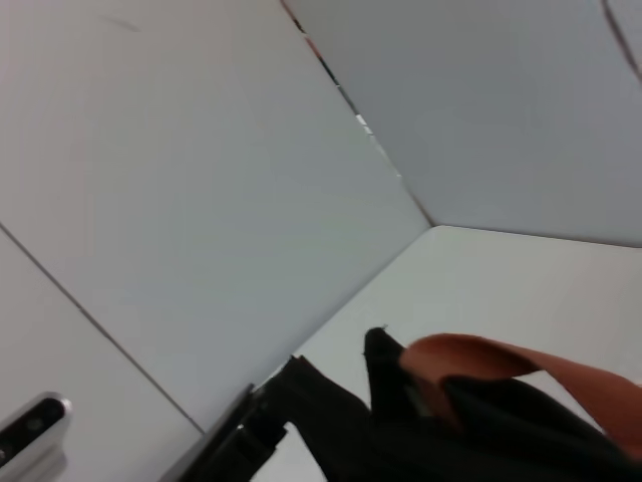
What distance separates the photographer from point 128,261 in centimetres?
68.5

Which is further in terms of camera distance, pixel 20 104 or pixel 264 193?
pixel 264 193

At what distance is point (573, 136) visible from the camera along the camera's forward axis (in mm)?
503

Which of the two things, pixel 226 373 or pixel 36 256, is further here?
pixel 226 373

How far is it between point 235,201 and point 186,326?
0.16 metres

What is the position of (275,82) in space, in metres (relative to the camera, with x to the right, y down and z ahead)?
(-0.063, -0.191, 0.728)

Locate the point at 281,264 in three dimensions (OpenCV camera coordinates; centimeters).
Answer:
(-5.9, 2.7, 76.0)

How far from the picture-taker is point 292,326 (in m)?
0.78

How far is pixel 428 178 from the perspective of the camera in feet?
2.43

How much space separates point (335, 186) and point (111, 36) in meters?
0.31

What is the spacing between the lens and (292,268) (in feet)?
2.52

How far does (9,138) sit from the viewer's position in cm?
62.4

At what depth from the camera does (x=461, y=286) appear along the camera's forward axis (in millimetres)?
651

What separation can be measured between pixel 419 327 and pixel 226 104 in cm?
33.6

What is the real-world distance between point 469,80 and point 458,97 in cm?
3.1

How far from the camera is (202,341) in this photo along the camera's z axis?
2.400 feet

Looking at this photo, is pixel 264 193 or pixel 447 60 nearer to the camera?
pixel 447 60

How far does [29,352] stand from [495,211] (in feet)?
1.73

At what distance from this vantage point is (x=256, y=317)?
0.76 metres

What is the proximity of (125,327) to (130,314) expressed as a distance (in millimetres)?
16

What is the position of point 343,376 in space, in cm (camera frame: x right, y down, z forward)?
(1.7, 14.3, 65.2)
